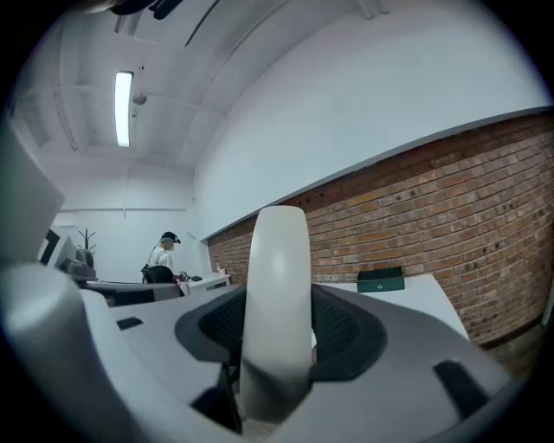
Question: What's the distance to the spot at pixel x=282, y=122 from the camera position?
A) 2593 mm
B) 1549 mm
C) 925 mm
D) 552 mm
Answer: C

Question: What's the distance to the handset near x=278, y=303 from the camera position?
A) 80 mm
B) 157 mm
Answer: A

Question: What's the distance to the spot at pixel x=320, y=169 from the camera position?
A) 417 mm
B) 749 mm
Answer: B

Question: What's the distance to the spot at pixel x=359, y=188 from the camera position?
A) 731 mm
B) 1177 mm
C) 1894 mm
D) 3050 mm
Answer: A

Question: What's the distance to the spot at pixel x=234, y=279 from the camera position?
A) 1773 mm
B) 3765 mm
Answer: A

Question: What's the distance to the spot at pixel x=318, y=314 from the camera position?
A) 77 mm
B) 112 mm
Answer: A

